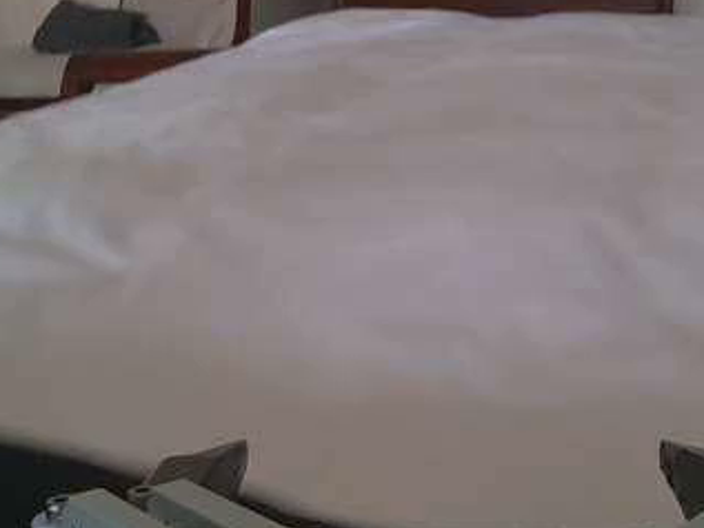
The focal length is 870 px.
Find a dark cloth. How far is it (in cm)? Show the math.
Position in the image: (76, 29)
Endpoints: (41, 25), (149, 25)
Apparent span = 149 - 41 = 108 px
True span ≈ 42.7 cm
Distance from the camera = focal length · true span / apparent span = 870 · 42.7 / 108 = 344.0 cm
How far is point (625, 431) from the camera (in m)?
0.287
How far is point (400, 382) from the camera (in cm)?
32.6
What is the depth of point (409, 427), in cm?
30.0
